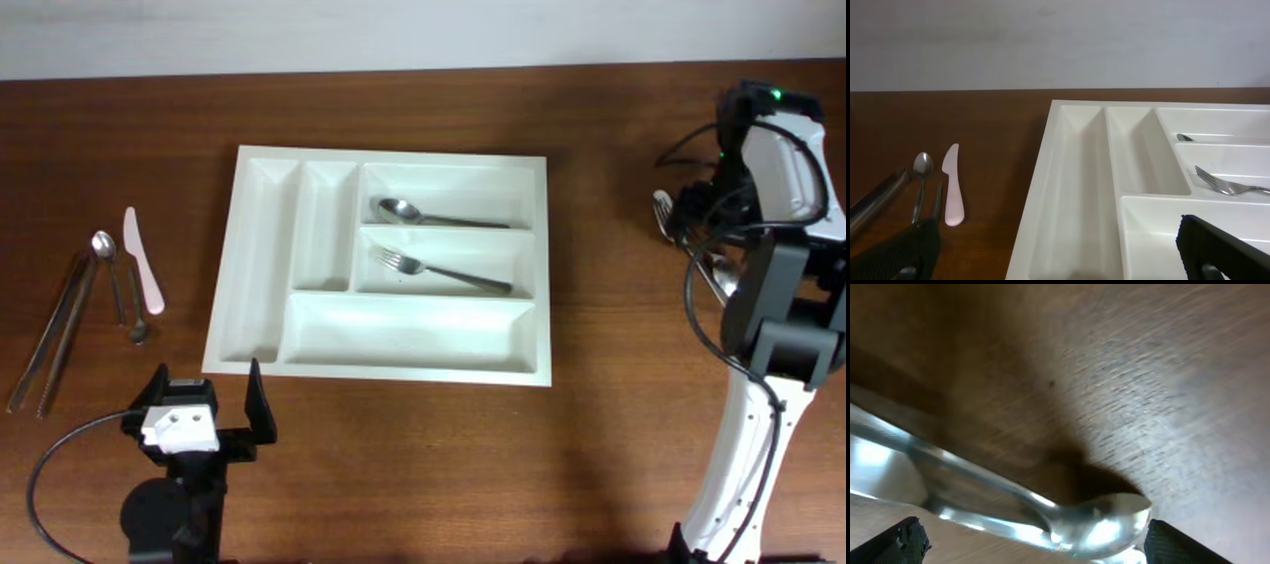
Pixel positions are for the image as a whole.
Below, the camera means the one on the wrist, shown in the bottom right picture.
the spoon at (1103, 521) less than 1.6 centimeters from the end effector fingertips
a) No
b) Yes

a

